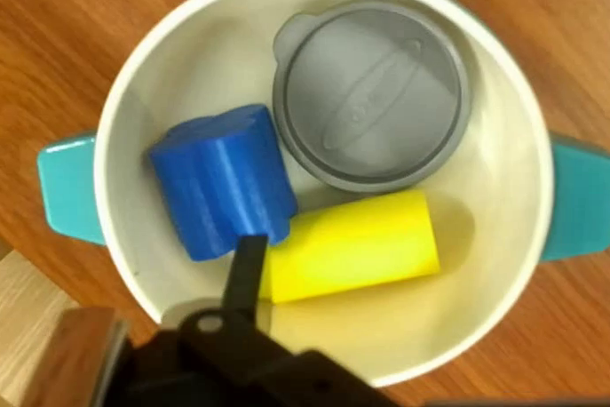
Measured side to side, is the grey lidded cup larger than 10 cm? (Y/N)
Answer: N
Let me check the distance from the yellow cylinder located at (355, 244) to the grey lidded cup located at (373, 99). Tell me briefly.
Answer: Close to 4.9 cm.
Where along the depth axis is the blue block, counting from the camera? Tell me briefly.
Answer: Looks like 20.0 cm.
